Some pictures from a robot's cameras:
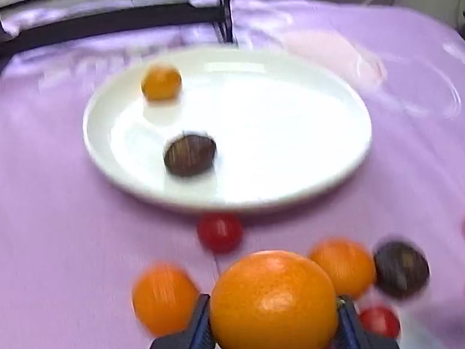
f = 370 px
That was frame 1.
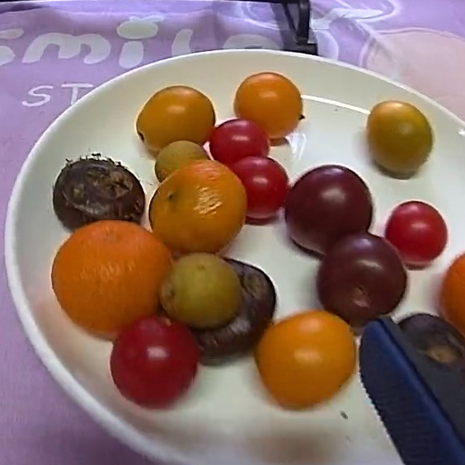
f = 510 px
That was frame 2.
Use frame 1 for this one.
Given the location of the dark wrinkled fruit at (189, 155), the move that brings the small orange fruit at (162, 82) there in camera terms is 2 in right, 3 in down and 3 in back.
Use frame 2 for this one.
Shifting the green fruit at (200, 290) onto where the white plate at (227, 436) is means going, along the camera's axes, 0 in right, 2 in down and 0 in forward.
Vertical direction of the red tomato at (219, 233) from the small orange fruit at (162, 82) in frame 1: down
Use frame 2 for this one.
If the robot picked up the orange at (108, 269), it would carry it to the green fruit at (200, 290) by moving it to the right in the frame.
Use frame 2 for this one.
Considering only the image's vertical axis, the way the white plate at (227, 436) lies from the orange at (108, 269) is down.
